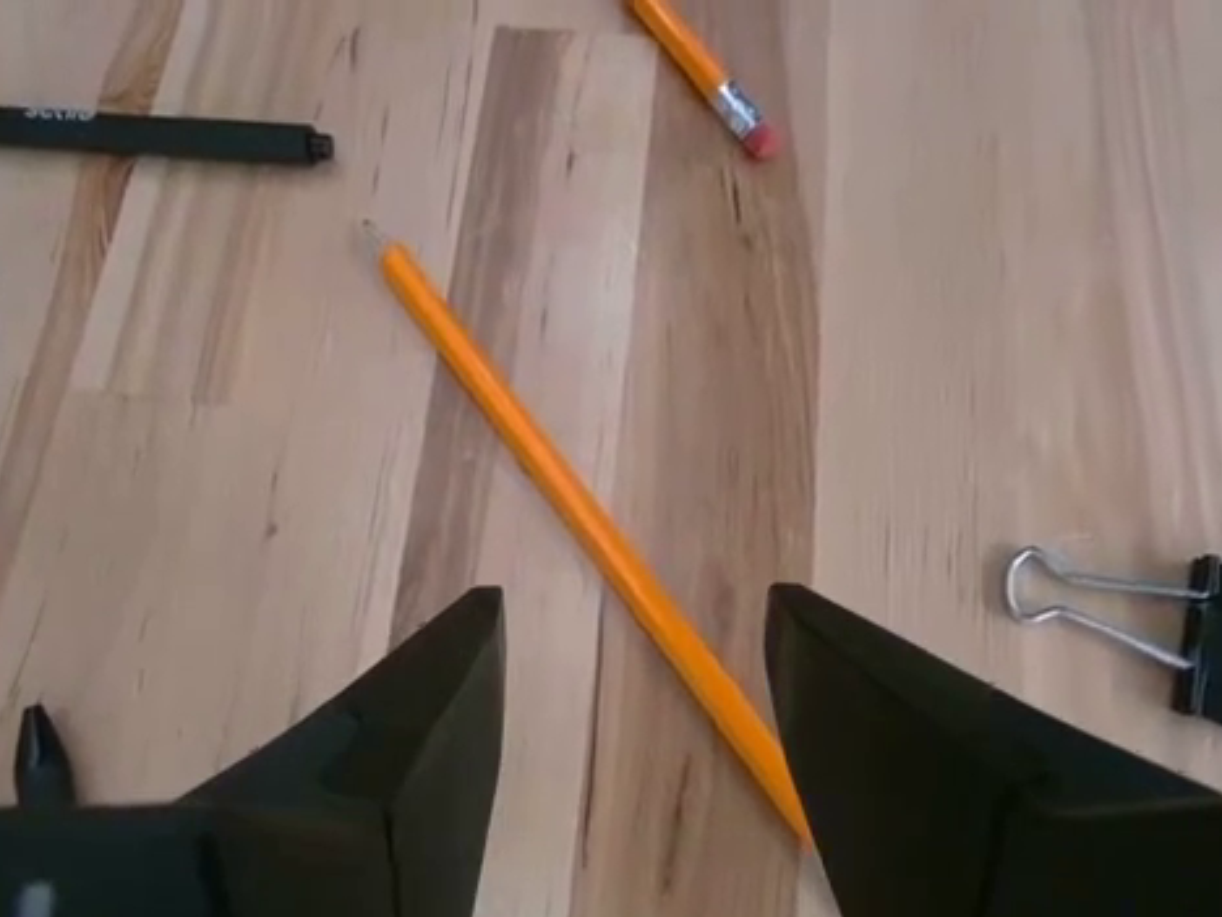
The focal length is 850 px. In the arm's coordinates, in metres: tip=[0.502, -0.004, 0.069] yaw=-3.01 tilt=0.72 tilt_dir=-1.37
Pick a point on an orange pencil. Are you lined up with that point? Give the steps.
Orange pencil: pixel (664, 623)
Where the gripper would land if lowered straight down: (637, 677)
Error right in the picture ≈ 0.005 m
Error up in the picture ≈ 0.010 m
Picture right, in the arm's axes = (cos(yaw), sin(yaw)) = (cos(-3.01), sin(-3.01)) = (-0.991, -0.131)
Picture up, in the arm's axes = (-sin(yaw), cos(yaw)) = (0.131, -0.991)
Move = error right * picture right + error up * picture up = 0.005 * (-0.991, -0.131) + 0.010 * (0.131, -0.991) = (-0.004, -0.011) m
Target = tip + move = (0.502, -0.004) + (-0.004, -0.011) = (0.498, -0.015) m
Length of the move = sqrt((-0.004)^2 + (-0.011)^2) = 0.012 m
Lined up (within 0.02 m)? 0.012 < 0.02, so yes
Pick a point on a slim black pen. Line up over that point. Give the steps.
Slim black pen: pixel (56, 129)
Where the gripper would land if lowered straight down: (637, 677)
Error right in the picture ≈ -0.144 m
Error up in the picture ≈ 0.133 m
Picture right, in the arm's axes = (cos(yaw), sin(yaw)) = (cos(-3.01), sin(-3.01)) = (-0.991, -0.131)
Picture up, in the arm's axes = (-sin(yaw), cos(yaw)) = (0.131, -0.991)
Move = error right * picture right + error up * picture up = -0.144 * (-0.991, -0.131) + 0.133 * (0.131, -0.991) = (0.160, -0.113) m
Target = tip + move = (0.502, -0.004) + (0.160, -0.113) = (0.662, -0.117) m
Length of the move = sqrt(0.160^2 + (-0.113)^2) = 0.196 m
Lined up already (within 0.02 m)? 0.196 >= 0.02, so no
